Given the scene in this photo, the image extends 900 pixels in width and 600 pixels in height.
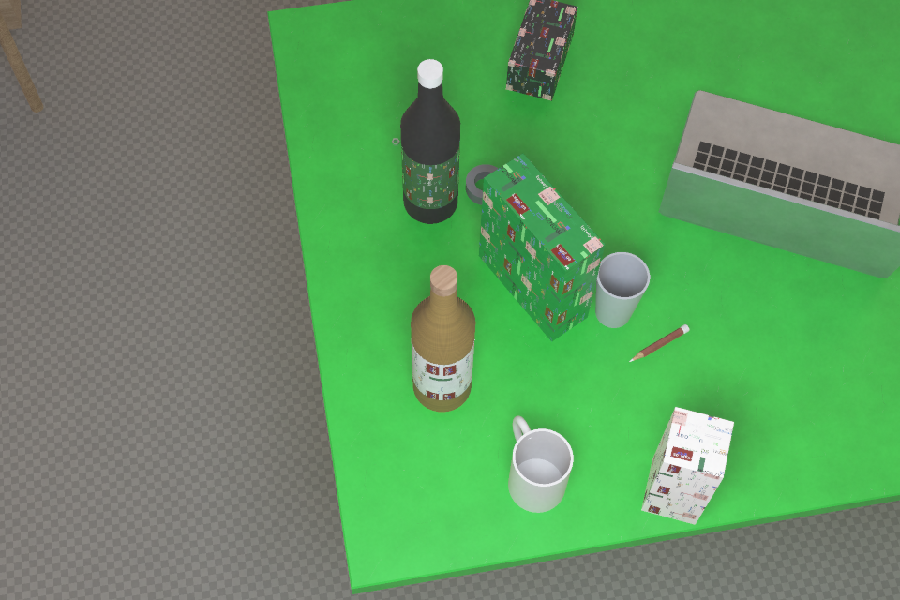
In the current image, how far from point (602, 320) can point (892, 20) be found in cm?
68.9

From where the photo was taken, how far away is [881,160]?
1.86 metres

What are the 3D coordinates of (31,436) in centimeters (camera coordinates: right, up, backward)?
(-83.0, -27.1, -262.4)

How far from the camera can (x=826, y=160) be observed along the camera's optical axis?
1.86 meters

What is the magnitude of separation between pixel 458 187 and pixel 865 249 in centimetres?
55.0

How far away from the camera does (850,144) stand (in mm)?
1871

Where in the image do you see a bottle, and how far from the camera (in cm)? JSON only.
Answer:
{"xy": [430, 150], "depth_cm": 165.5}

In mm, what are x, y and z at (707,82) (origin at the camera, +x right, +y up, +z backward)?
(376, 318, -1931)

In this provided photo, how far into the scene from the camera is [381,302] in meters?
1.76

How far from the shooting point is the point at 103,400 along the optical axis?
8.727ft

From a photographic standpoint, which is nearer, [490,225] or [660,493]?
[660,493]

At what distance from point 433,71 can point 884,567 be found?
1501mm

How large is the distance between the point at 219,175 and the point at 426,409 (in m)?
1.36

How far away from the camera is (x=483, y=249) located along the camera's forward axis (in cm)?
176.8

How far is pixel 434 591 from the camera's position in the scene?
249.6cm

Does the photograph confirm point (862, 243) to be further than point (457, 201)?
No

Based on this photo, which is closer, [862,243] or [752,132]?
[862,243]

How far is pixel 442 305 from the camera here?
1.47 meters
